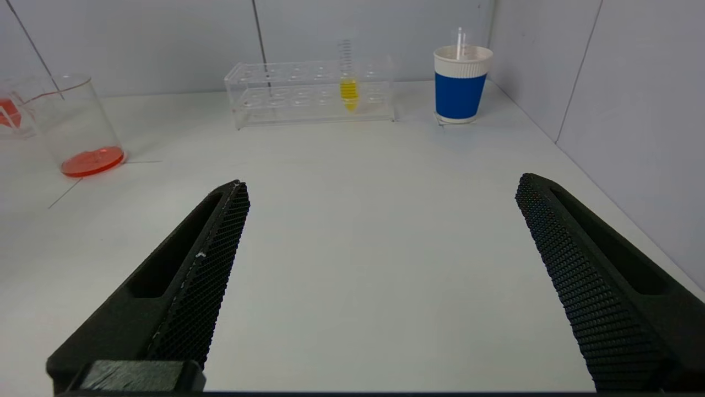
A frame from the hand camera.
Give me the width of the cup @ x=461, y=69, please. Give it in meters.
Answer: 0.063 meters.
